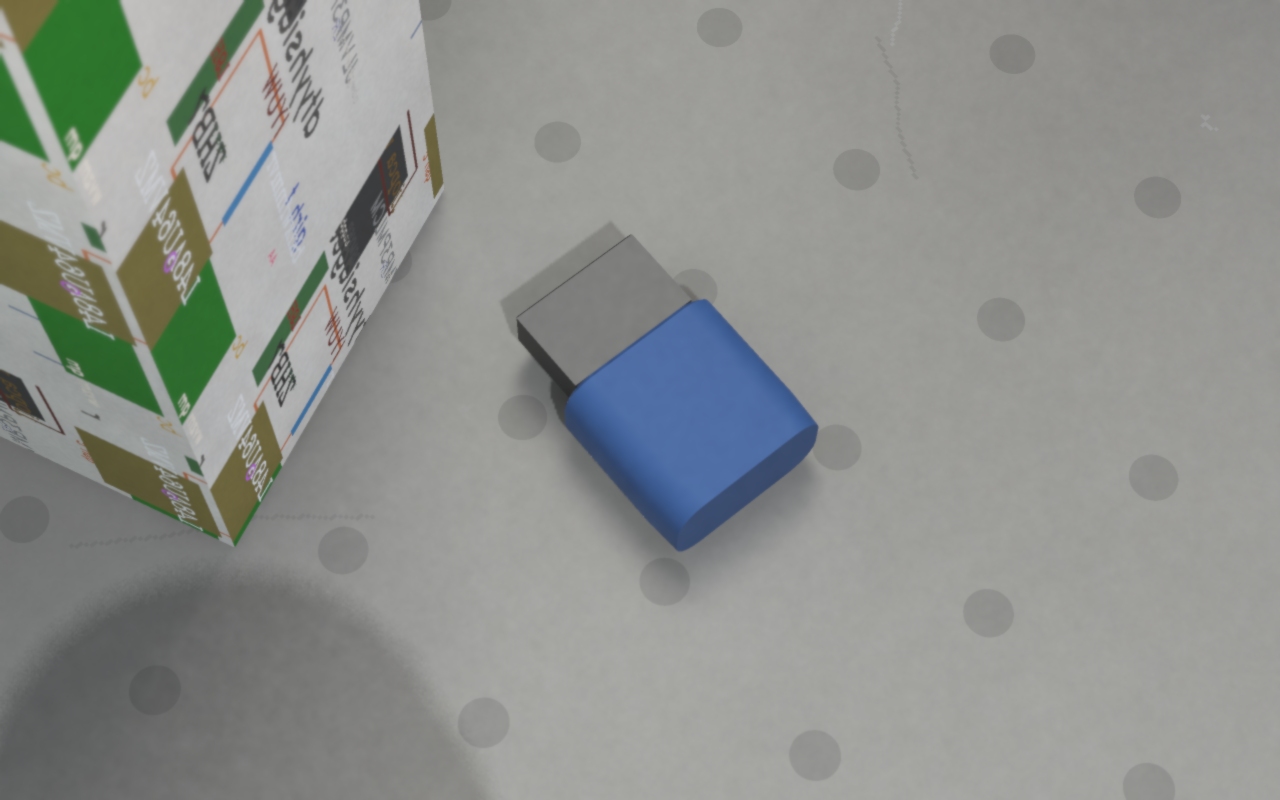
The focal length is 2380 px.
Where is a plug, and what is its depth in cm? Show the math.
Location: (665, 393)
Edges: (567, 281), (755, 497)
Size in the image = sqrt((755 - 567)^2 + (497 - 281)^2) = 286 px
Physical size: about 4.1 cm
Distance = focal length * physical size / size in the image = 2380 * 4.1 / 286 = 34.1 cm
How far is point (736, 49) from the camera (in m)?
0.374
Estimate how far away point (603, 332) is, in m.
0.339
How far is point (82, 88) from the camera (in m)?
0.231
